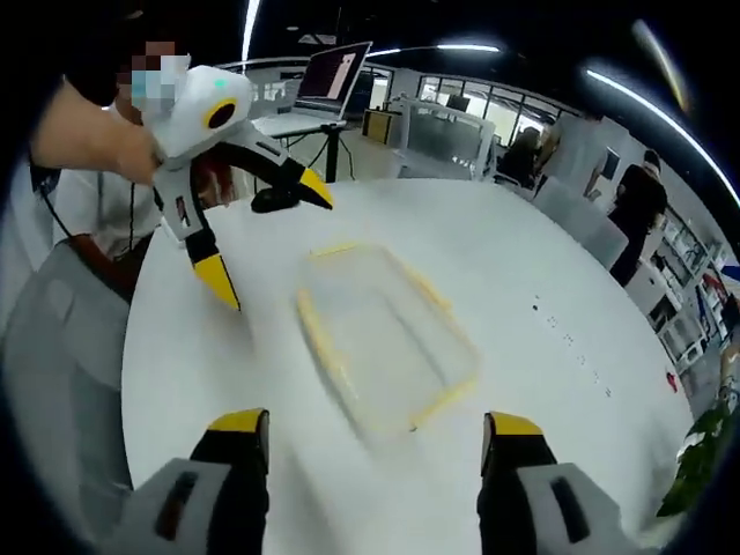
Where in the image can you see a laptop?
(335, 75)

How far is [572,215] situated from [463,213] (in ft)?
2.02

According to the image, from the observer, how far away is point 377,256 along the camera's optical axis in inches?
14.10

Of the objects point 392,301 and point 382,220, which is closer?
point 392,301

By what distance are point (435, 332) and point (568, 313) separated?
27.6cm

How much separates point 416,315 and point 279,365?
0.548ft

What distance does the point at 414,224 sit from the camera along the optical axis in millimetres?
439

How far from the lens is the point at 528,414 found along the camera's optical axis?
204 millimetres

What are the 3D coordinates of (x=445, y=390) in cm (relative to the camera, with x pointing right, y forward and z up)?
(7.5, 22.5, -9.7)

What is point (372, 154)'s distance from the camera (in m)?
3.13

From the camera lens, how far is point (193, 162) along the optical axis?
13.5cm

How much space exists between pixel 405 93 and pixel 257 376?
5.62 m

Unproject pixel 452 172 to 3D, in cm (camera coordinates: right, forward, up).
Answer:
(39.9, 103.8, 59.3)

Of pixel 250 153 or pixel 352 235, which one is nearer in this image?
pixel 250 153

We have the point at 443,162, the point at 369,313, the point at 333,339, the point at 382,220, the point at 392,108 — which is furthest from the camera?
the point at 392,108

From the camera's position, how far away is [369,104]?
3.83 m

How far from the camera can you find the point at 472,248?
1.347 feet

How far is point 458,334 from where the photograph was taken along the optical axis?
274mm
